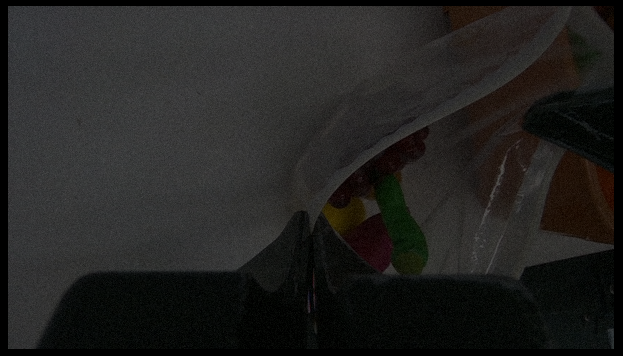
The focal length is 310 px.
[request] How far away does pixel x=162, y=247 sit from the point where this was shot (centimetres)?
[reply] 35.3
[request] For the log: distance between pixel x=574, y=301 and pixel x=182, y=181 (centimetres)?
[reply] 51.5
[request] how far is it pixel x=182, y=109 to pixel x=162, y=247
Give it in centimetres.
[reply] 16.2
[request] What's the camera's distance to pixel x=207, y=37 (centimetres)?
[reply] 38.2
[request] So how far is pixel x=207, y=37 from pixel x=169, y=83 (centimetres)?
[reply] 7.4
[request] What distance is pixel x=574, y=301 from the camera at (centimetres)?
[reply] 39.3
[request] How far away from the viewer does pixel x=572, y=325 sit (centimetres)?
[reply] 39.1
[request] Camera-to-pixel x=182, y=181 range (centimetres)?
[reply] 36.3
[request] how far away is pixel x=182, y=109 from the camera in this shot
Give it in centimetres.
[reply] 37.1
